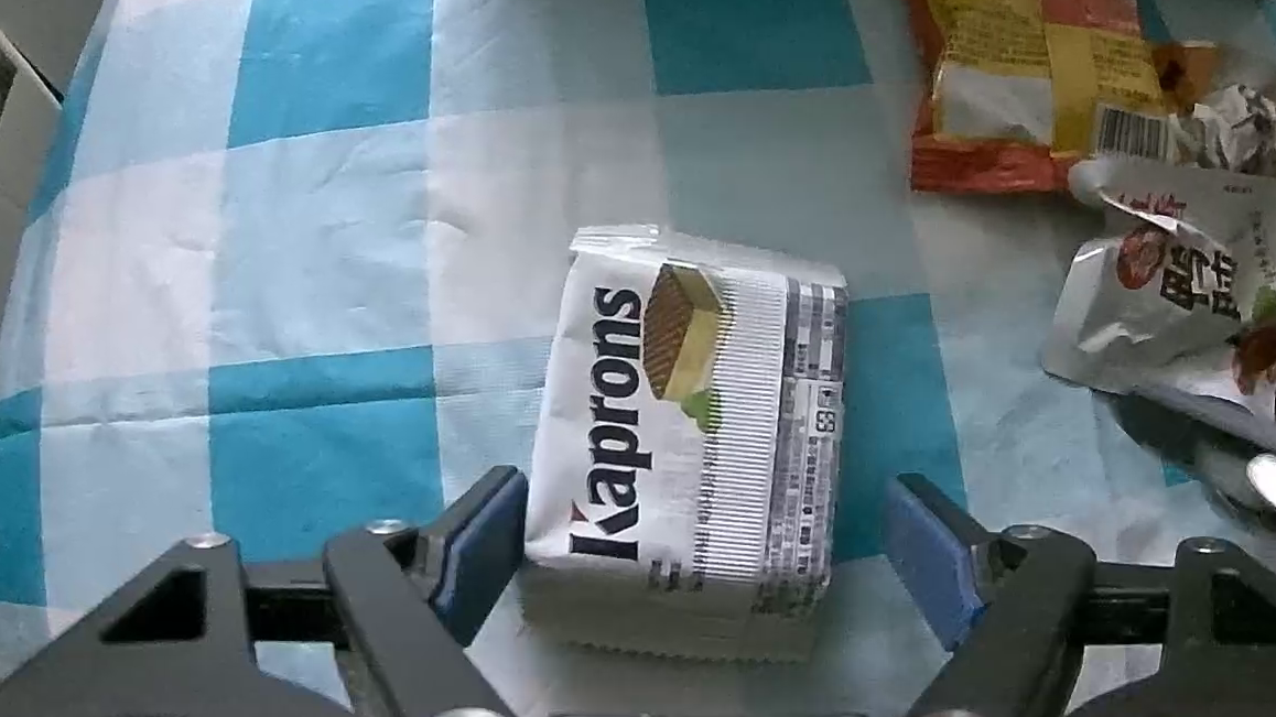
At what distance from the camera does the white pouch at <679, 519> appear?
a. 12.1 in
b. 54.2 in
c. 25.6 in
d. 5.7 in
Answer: d. 5.7 in
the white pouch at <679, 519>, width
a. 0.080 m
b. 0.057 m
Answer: b. 0.057 m
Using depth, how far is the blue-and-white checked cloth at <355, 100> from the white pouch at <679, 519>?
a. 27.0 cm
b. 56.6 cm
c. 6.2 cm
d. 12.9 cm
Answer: d. 12.9 cm
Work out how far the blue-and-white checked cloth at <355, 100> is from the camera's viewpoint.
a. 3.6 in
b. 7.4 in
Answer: b. 7.4 in
